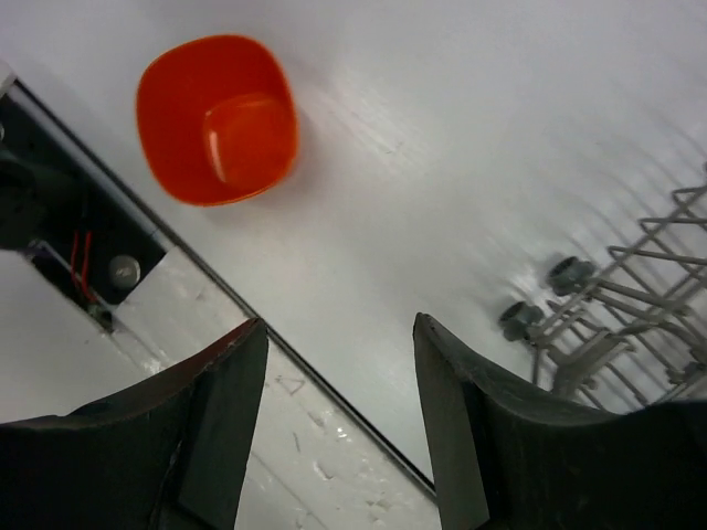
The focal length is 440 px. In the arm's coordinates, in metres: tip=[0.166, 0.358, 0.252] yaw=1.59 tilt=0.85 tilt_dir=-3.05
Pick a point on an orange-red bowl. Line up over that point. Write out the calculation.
Orange-red bowl: at (218, 120)
Spot straight below the gripper: (373, 283)
Offset right in the image ≈ -0.127 m
Offset up in the image ≈ 0.138 m
Image right, in the arm's axes = (cos(yaw), sin(yaw)) = (cos(1.59), sin(1.59)) = (-0.019, 1.000)
Image up, in the arm's axes = (-sin(yaw), cos(yaw)) = (-1.000, -0.019)
Move = offset right · image right + offset up · image up = -0.127 · (-0.019, 1.000) + 0.138 · (-1.000, -0.019) = (-0.136, -0.130) m
Goal = tip + move = (0.166, 0.358) + (-0.136, -0.130) = (0.030, 0.228) m
Distance to move = √((-0.136)² + (-0.130)²) = 0.188 m
Lined up to begin with (within 0.02 m)? 0.188 ≥ 0.02, so no
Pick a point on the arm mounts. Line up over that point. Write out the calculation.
Arm mounts: at (66, 226)
Spot straight below the gripper: (373, 283)
Offset right in the image ≈ -0.258 m
Offset up in the image ≈ 0.052 m
Image right, in the arm's axes = (cos(yaw), sin(yaw)) = (cos(1.59), sin(1.59)) = (-0.019, 1.000)
Image up, in the arm's axes = (-sin(yaw), cos(yaw)) = (-1.000, -0.019)
Move = offset right · image right + offset up · image up = -0.258 · (-0.019, 1.000) + 0.052 · (-1.000, -0.019) = (-0.047, -0.259) m
Goal = tip + move = (0.166, 0.358) + (-0.047, -0.259) = (0.119, 0.099) m
Distance to move = √((-0.047)² + (-0.259)²) = 0.263 m
Lined up to begin with (within 0.02 m)? 0.263 ≥ 0.02, so no
